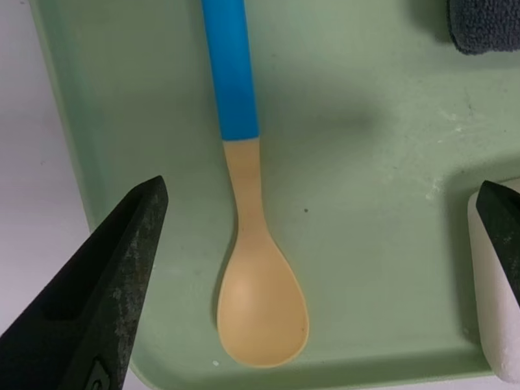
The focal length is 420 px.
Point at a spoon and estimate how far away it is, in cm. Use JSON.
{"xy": [261, 305], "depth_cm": 18.7}
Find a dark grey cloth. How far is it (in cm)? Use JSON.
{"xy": [519, 8], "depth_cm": 12.1}
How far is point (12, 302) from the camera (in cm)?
19.3
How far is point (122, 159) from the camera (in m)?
0.173
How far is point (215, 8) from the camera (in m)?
0.140
